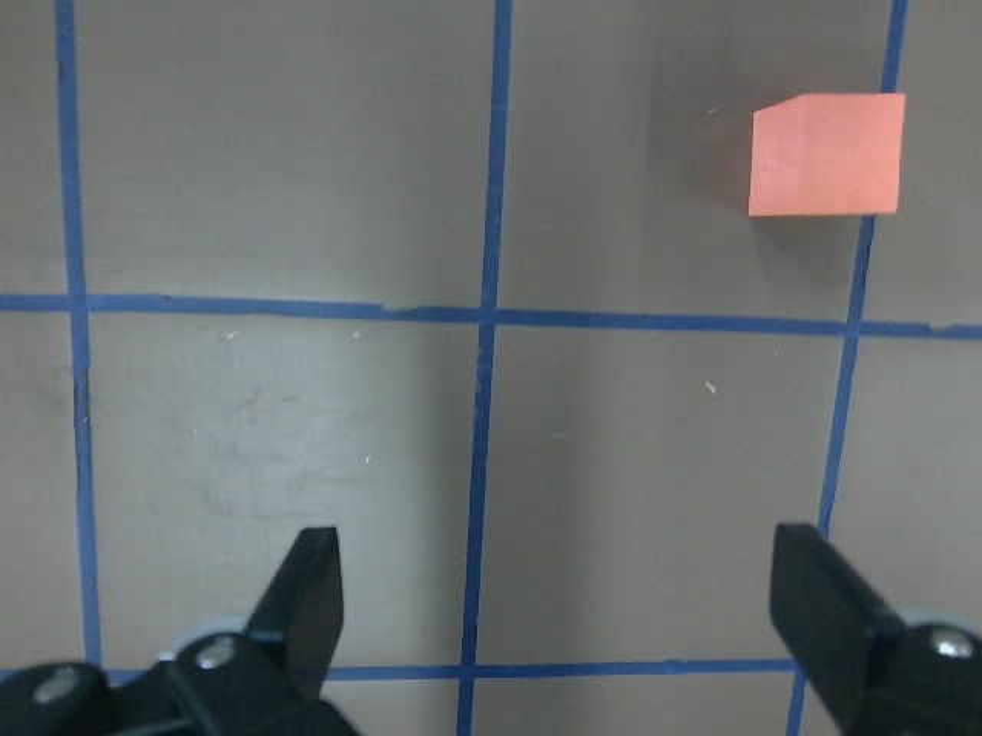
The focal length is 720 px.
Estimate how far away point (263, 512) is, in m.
0.450
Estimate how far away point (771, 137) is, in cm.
41.8
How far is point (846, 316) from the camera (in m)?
0.467
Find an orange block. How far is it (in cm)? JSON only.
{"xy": [826, 149], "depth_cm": 38.5}
